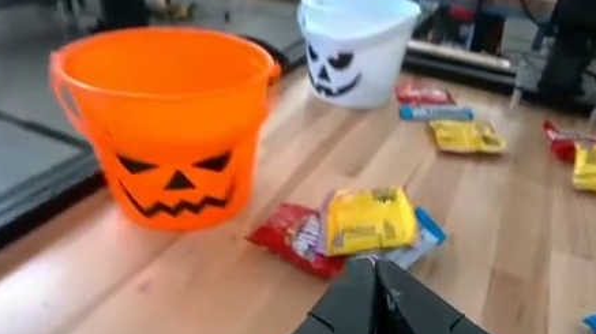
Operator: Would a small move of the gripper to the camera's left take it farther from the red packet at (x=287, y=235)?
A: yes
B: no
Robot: B
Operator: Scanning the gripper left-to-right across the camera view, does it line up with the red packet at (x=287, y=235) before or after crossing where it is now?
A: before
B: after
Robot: A
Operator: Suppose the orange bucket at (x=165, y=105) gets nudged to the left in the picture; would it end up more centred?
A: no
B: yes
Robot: A
